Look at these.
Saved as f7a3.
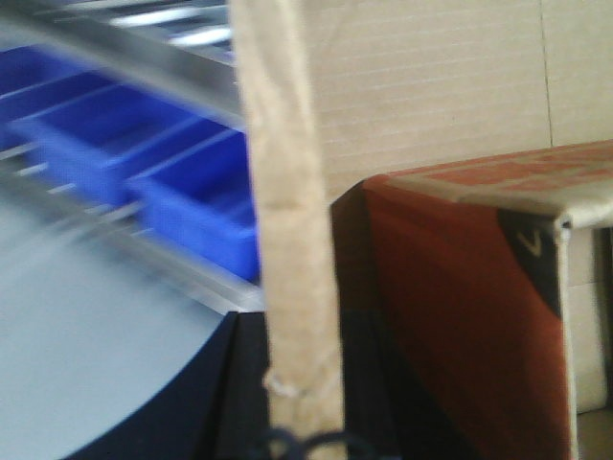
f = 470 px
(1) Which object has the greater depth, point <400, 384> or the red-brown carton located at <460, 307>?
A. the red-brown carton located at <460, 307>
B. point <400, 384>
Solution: A. the red-brown carton located at <460, 307>
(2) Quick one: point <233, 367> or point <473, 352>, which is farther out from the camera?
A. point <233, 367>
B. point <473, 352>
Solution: B. point <473, 352>
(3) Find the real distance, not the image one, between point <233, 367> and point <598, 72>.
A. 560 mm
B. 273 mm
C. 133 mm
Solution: B. 273 mm
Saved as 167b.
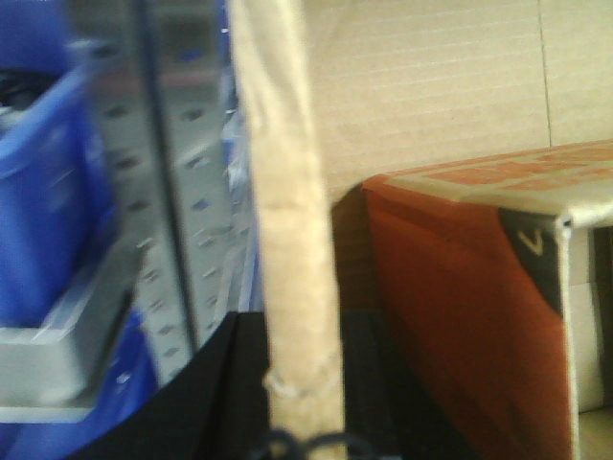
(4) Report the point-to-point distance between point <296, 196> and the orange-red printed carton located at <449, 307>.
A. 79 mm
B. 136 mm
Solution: B. 136 mm
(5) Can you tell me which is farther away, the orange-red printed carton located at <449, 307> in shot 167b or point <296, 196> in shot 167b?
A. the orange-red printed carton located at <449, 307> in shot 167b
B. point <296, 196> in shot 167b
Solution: A. the orange-red printed carton located at <449, 307> in shot 167b
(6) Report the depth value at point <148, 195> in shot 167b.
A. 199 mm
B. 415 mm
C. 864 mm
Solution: B. 415 mm
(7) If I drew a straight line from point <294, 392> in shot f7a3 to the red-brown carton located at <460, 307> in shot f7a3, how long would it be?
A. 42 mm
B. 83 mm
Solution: B. 83 mm
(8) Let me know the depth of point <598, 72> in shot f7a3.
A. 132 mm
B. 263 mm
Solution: B. 263 mm
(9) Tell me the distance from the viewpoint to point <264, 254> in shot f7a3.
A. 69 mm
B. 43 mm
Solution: A. 69 mm
